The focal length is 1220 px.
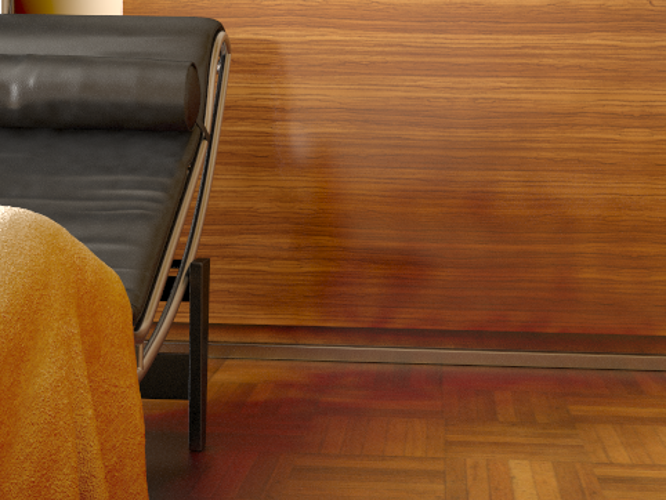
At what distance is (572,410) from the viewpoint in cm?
257

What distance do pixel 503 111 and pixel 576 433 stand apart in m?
0.84

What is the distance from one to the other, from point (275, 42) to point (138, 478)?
1.51 meters

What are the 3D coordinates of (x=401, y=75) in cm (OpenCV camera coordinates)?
(16, -42, 290)

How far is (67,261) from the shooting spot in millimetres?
1411

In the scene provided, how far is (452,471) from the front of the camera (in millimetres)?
2155

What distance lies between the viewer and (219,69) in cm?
257

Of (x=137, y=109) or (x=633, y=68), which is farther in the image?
(x=633, y=68)

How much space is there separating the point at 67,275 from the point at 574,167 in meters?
1.74

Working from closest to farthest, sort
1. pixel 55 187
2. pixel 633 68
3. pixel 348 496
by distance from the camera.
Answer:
1. pixel 348 496
2. pixel 55 187
3. pixel 633 68

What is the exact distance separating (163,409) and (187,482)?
18.9 inches

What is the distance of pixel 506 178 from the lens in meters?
2.91

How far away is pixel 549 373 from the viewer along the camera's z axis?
2909 millimetres

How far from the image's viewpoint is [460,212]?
2.93 meters

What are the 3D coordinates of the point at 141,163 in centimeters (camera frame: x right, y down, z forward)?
(-34, -16, 220)

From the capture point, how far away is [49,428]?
1306mm

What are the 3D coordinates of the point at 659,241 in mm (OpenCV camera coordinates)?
(777, -21, 2898)

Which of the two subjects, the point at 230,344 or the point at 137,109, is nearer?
the point at 137,109

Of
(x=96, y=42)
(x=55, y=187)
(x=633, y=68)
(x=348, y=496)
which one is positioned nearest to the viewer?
(x=348, y=496)

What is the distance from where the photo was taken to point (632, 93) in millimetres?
2861

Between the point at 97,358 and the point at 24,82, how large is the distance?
33.1 inches

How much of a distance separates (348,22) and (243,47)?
262mm
